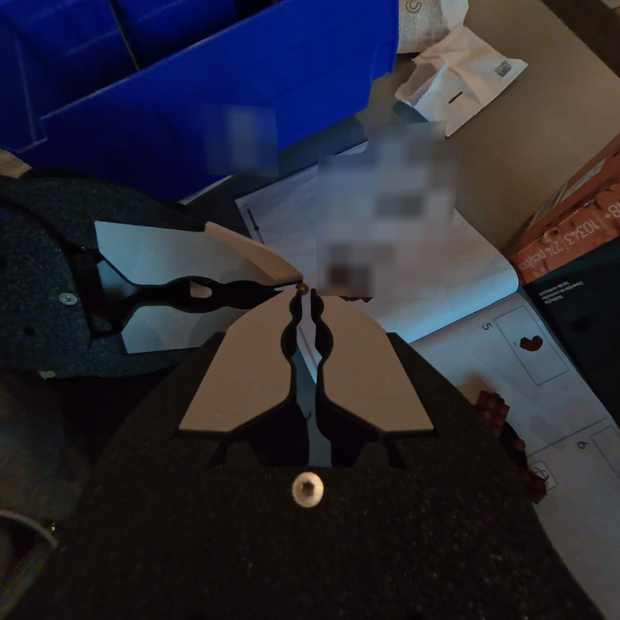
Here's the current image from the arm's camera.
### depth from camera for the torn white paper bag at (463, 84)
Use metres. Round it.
Roughly 0.26 metres.

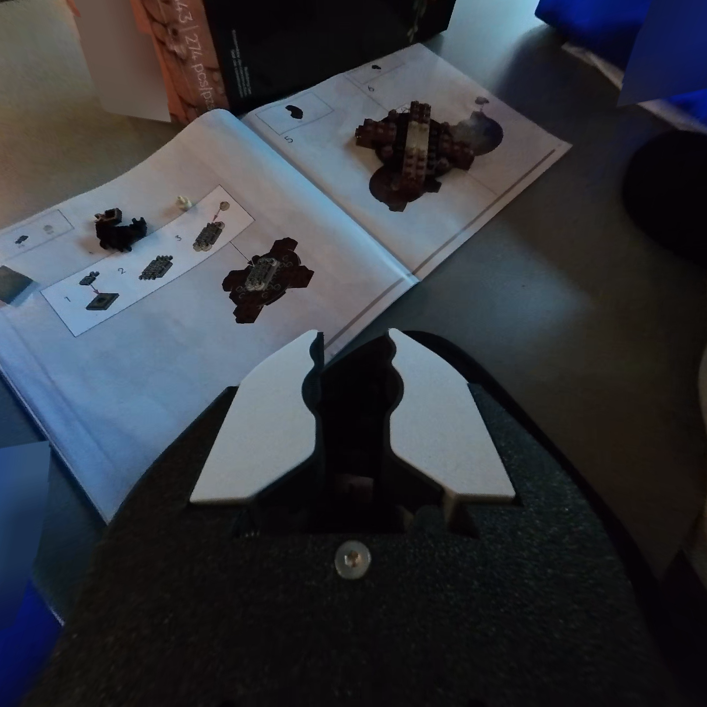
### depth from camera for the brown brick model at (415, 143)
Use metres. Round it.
Roughly 0.21 metres.

